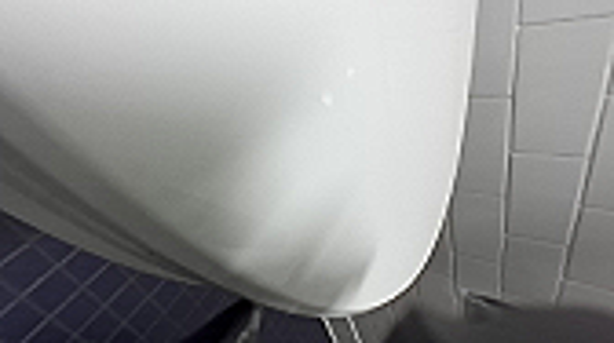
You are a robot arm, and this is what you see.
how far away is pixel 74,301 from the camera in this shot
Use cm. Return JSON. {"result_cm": 47.9}
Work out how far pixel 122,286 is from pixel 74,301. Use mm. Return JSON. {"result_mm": 68}
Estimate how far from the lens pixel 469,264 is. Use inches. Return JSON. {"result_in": 22.8}
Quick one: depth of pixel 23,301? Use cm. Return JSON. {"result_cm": 43.0}
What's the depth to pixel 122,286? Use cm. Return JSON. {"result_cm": 53.3}
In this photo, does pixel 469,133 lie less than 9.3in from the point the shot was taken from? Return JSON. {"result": false}
